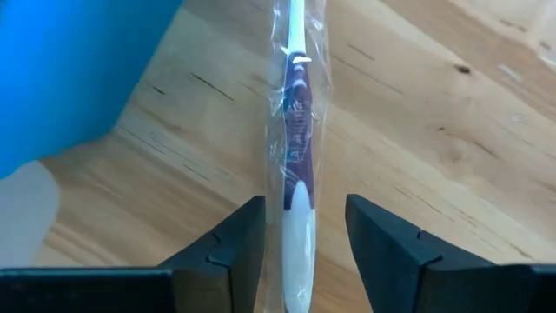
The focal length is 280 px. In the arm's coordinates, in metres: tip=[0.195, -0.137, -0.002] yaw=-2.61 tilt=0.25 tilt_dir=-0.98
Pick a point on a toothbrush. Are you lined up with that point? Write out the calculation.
Toothbrush: pixel (298, 226)
Where the gripper would land: (309, 198)
Offset right in the image ≈ -0.004 m
Offset up in the image ≈ -0.013 m
Image right, in the arm's axes = (cos(yaw), sin(yaw)) = (cos(-2.61), sin(-2.61)) = (-0.862, -0.507)
Image up, in the arm's axes = (-sin(yaw), cos(yaw)) = (0.507, -0.862)
Move = offset right × image right + offset up × image up = -0.004 × (-0.862, -0.507) + (-0.013) × (0.507, -0.862) = (-0.003, 0.013) m
Goal = tip + move = (0.195, -0.137) + (-0.003, 0.013) = (0.192, -0.124) m
Distance to move = √((-0.003)² + 0.013²) = 0.013 m
Lined up (within 0.02 m)? 0.013 < 0.02, so yes
